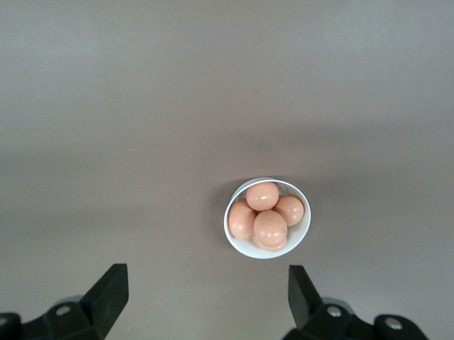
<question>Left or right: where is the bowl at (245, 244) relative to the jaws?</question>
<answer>Right, as far as I can tell.</answer>
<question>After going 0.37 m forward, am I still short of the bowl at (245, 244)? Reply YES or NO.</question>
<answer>NO</answer>
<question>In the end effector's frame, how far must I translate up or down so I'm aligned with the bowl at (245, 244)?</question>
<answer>It's 0.067 m down.</answer>
